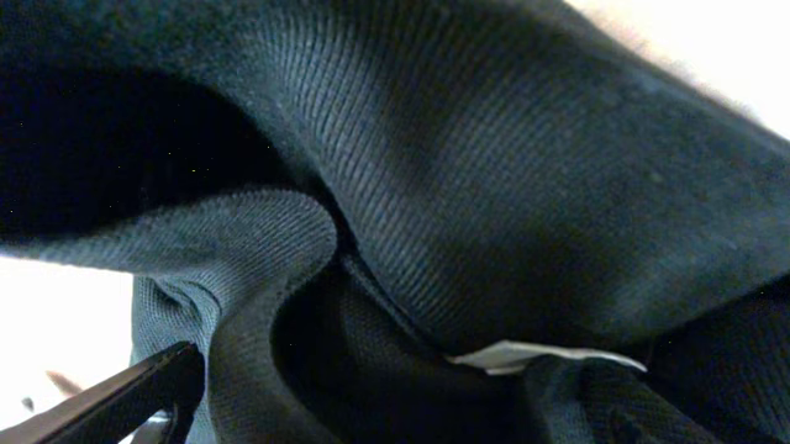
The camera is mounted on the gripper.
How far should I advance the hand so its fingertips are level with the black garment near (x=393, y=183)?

The remaining forward travel before the fingers are even with the black garment near (x=393, y=183) is 1.1 cm.

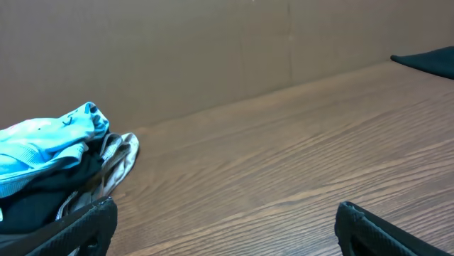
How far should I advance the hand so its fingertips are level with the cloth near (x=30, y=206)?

The remaining forward travel before the fingers are even with the cloth near (x=30, y=206) is 12.0 cm.

